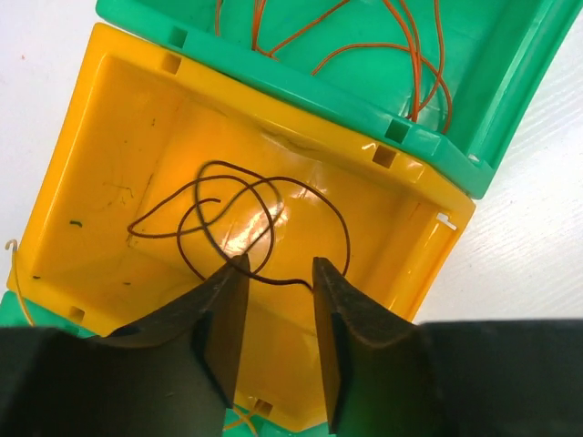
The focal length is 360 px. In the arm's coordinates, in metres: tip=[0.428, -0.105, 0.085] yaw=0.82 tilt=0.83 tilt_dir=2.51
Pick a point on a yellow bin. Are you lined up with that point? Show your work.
Yellow bin: pixel (152, 114)
Where the gripper would land if it went straight down: (298, 244)
Offset right in the picture ≈ -0.068 m
Offset up in the picture ≈ 0.070 m
Picture right, in the arm's axes = (cos(yaw), sin(yaw)) = (cos(0.82), sin(0.82)) = (0.682, 0.731)
Picture up, in the arm's axes = (-sin(yaw), cos(yaw)) = (-0.731, 0.682)
Move = offset right * picture right + offset up * picture up = -0.068 * (0.682, 0.731) + 0.070 * (-0.731, 0.682) = (-0.098, -0.002) m
New position = tip + move = (0.428, -0.105) + (-0.098, -0.002) = (0.330, -0.107) m
Length of the move = sqrt((-0.098)^2 + (-0.002)^2) = 0.098 m
Lined up (within 0.02 m)? 0.098 >= 0.02, so no
